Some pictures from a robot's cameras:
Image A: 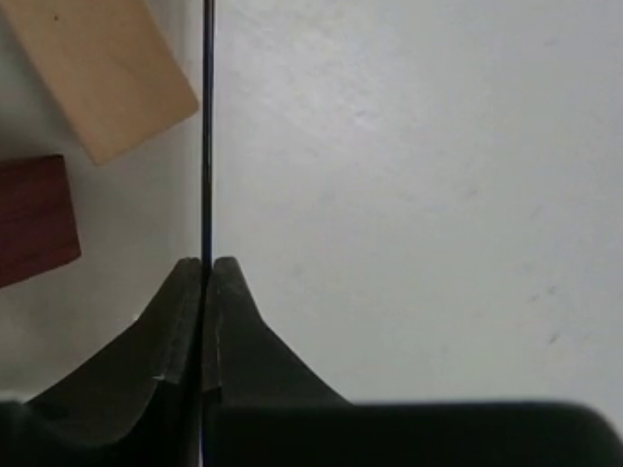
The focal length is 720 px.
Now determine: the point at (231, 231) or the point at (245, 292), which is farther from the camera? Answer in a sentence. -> The more distant is the point at (231, 231).
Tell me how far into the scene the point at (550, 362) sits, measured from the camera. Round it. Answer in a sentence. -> The point at (550, 362) sits about 0.27m away.
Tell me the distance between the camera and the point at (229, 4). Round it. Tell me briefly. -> 0.19m.
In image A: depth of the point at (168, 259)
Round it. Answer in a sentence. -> I'd say 0.21m.
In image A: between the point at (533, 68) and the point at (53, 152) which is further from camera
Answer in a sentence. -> The point at (533, 68) sits farther back.
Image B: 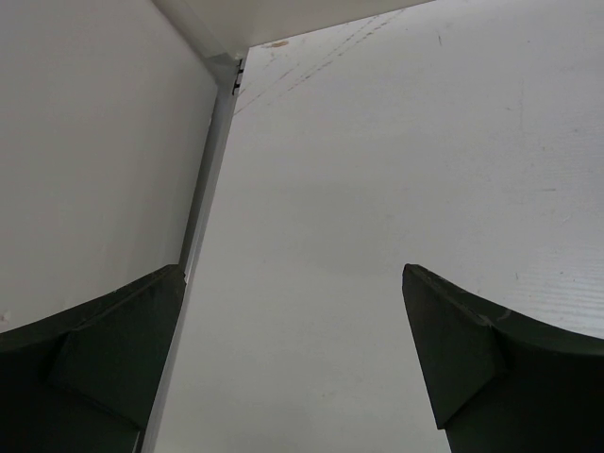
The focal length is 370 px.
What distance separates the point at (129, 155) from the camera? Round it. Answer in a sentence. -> The depth is 0.50m.
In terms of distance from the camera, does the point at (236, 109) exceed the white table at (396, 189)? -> Yes.
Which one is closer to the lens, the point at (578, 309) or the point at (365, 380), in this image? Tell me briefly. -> Going with the point at (578, 309).
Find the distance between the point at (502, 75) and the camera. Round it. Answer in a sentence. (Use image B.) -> I'd say 0.40m.
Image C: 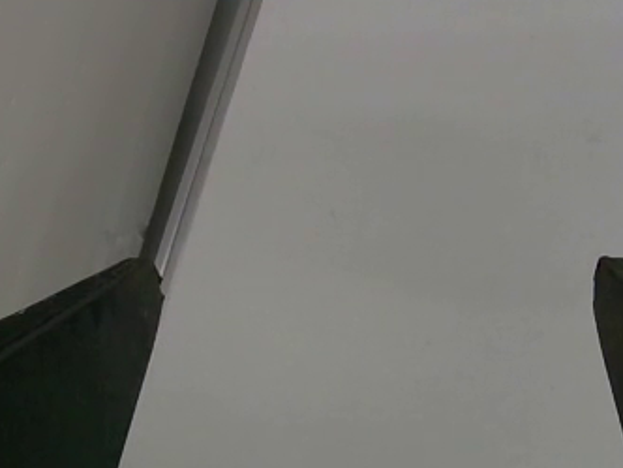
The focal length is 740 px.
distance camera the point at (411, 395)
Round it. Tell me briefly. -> Depth: 0.38m.
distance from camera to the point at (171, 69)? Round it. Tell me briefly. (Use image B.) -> Looks like 0.57m.
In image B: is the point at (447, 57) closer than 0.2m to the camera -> No.
